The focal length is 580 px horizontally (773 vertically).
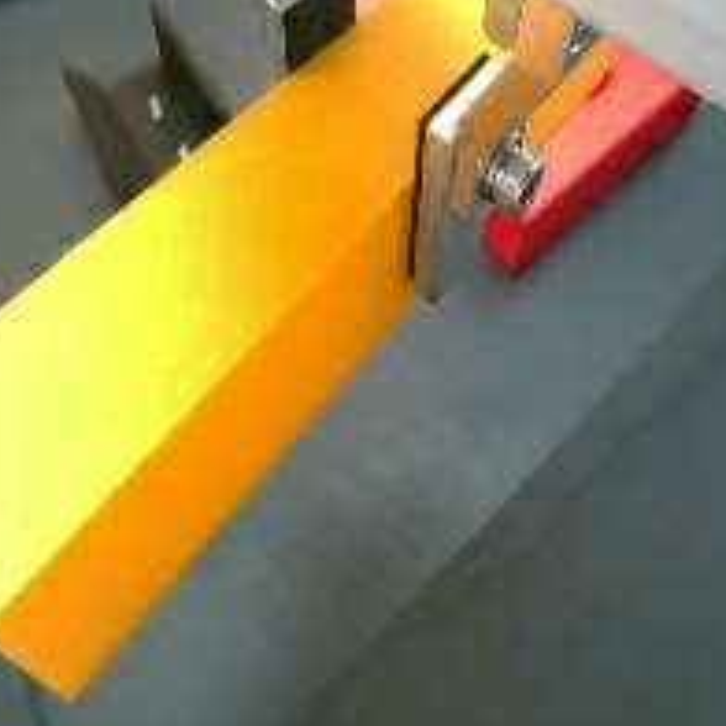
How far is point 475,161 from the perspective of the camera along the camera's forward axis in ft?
0.385

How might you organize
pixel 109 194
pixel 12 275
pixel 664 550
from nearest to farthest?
pixel 664 550 → pixel 12 275 → pixel 109 194

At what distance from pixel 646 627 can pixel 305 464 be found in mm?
195

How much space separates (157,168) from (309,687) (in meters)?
0.303

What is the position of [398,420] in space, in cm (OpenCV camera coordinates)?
(2.2, 2.7, 37.6)

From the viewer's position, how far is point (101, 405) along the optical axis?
102 mm

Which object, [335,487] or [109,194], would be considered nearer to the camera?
[335,487]

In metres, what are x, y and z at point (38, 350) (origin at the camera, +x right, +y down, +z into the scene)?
(-0.061, -0.002, 0.106)

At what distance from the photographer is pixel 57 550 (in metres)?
0.092

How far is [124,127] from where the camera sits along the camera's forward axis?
44.9 centimetres

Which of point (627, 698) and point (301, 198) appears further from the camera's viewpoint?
point (627, 698)

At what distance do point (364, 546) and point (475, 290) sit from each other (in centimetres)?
16.1

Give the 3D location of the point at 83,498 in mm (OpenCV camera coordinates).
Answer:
(-47, 17, 95)

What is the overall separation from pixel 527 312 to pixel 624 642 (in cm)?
20.2

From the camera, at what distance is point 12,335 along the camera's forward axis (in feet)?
0.352

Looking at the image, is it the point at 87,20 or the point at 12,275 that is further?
the point at 87,20

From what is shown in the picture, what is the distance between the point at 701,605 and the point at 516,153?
0.630 ft

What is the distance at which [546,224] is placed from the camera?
1.308 feet

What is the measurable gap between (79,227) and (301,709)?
300 millimetres

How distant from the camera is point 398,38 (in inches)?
6.00

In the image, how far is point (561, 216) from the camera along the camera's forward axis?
41.1 centimetres

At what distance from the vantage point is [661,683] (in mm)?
225

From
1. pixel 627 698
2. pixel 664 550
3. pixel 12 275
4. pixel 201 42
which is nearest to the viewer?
pixel 627 698
